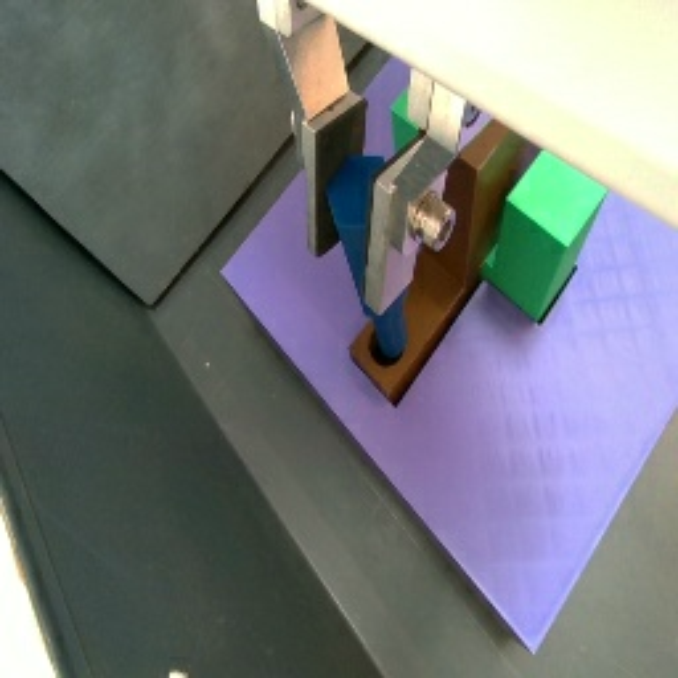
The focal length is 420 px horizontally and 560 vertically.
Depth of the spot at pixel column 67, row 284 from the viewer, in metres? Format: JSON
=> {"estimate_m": 0.28}
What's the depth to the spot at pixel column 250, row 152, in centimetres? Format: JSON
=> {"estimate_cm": 35}
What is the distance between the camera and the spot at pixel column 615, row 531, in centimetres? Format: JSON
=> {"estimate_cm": 22}
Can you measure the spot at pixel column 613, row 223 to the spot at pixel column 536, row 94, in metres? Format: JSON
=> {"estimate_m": 0.20}
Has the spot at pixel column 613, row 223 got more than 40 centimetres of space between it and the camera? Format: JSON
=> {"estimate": false}
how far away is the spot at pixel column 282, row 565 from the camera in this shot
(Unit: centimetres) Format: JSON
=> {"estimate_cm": 24}
